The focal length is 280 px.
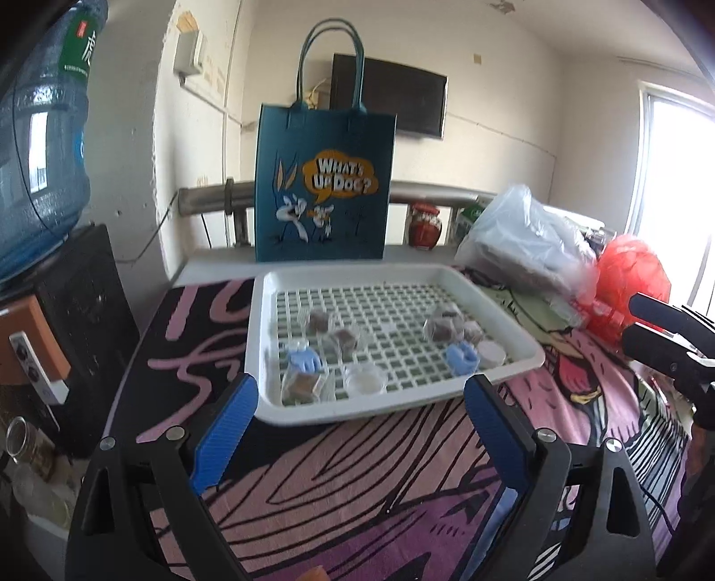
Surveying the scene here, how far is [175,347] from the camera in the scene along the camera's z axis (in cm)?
26.6

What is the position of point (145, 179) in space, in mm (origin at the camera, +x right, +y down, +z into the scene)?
(-350, -197, 316)

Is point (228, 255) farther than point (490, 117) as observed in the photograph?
No

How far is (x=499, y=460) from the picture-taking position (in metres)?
0.071

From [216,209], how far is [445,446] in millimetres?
564

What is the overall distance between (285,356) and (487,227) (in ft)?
1.582

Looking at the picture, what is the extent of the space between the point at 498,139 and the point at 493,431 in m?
2.248

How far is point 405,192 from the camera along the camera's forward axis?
60.9 cm

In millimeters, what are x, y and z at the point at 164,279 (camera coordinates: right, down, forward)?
(-354, -38, 408)

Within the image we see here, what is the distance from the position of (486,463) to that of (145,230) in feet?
1.862

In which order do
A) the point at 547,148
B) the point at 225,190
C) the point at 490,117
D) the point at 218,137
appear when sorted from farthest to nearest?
the point at 547,148
the point at 490,117
the point at 218,137
the point at 225,190

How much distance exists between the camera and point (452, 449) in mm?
200

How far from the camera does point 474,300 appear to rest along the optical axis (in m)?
0.378

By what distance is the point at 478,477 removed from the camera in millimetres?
174

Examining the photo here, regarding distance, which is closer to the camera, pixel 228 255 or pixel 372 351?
pixel 372 351

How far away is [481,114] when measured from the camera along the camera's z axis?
4.938 ft

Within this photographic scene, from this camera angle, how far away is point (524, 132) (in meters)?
1.637

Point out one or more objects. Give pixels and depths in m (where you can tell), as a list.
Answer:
- little round lid (492, 353): 0.277 m
- blue bag (324, 188): 0.475 m
- counter (358, 483): 0.171 m
- white tray (268, 340)
